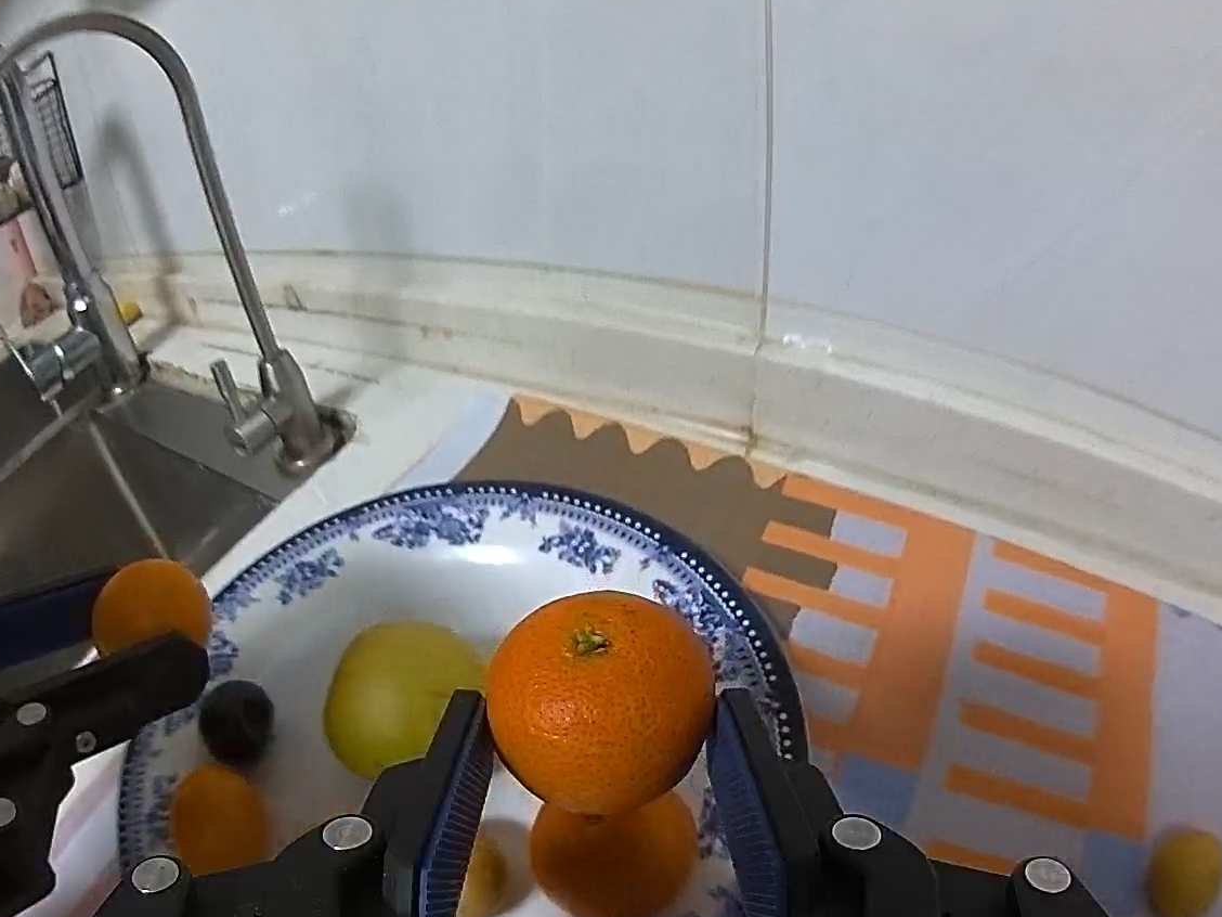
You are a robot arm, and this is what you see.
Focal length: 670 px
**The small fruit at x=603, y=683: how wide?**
1.4in.

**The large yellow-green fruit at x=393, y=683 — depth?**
6.2in.

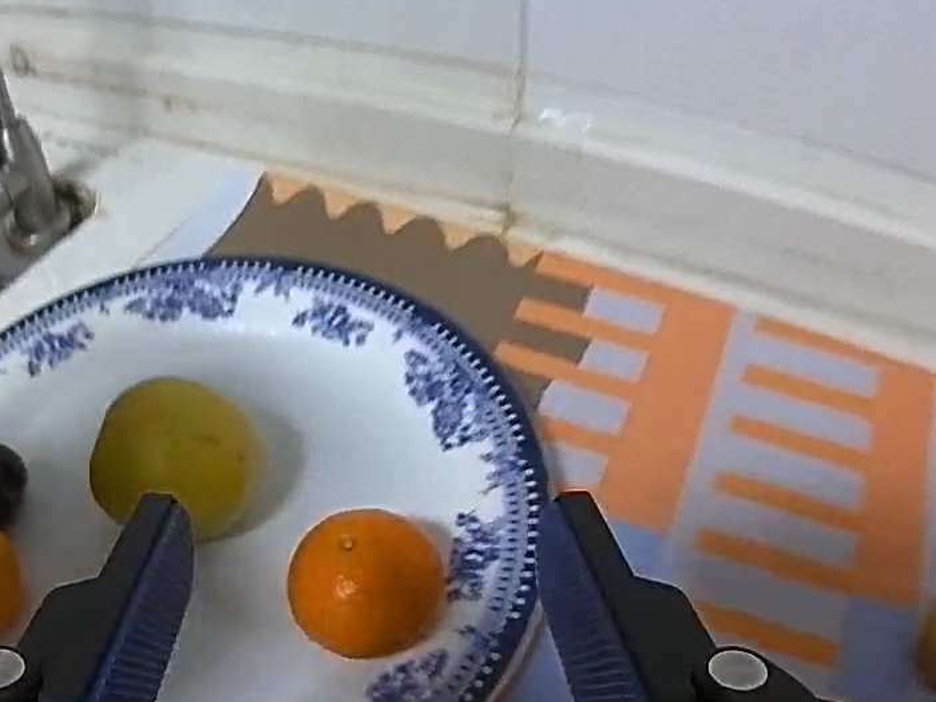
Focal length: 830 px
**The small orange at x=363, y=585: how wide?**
1.5in.

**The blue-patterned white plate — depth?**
10.6in.

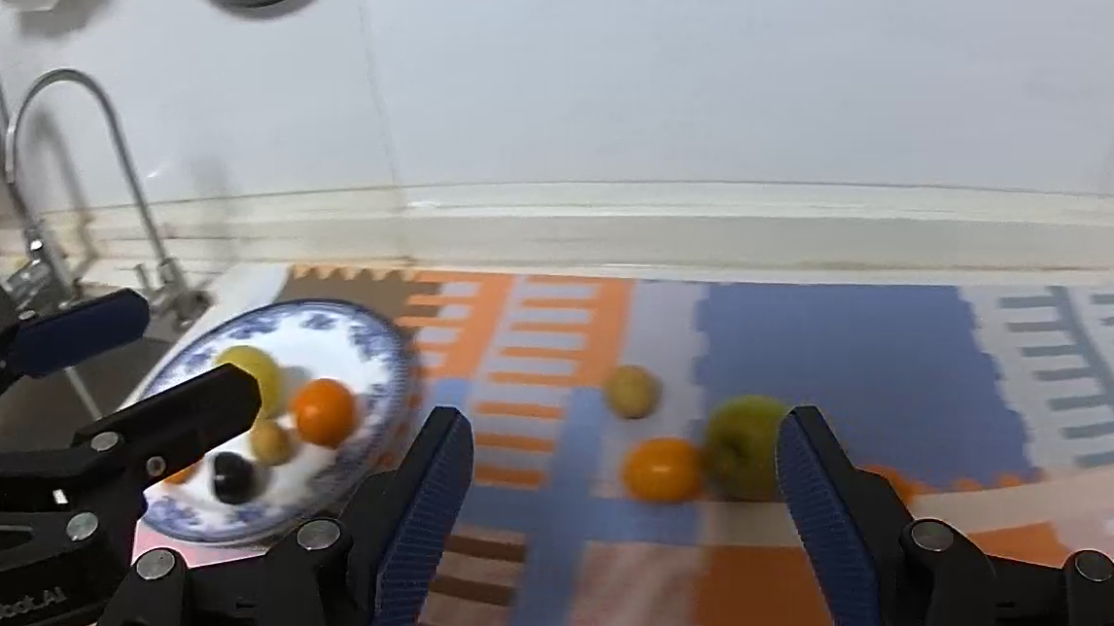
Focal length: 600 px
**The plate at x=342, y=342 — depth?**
14.7in.

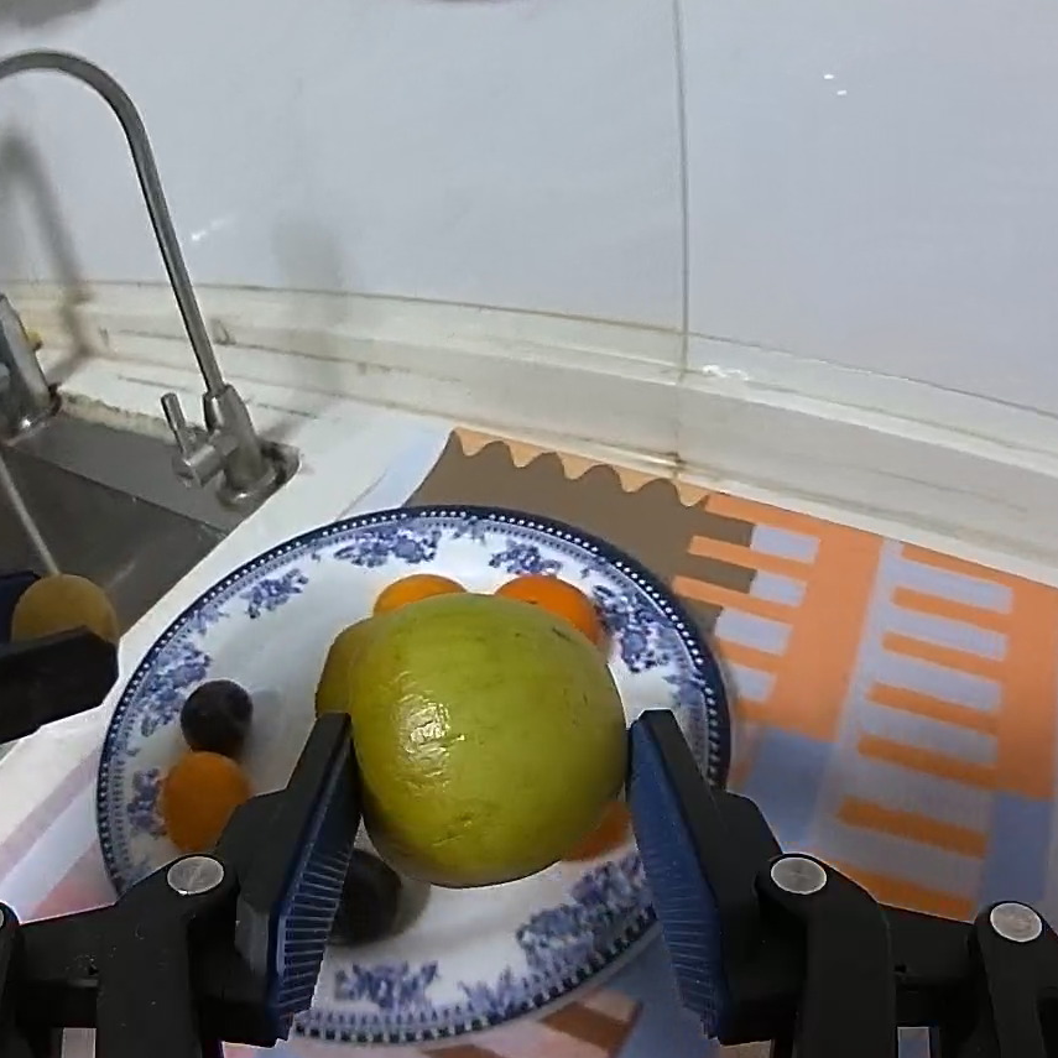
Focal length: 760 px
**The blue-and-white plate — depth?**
7.2in.

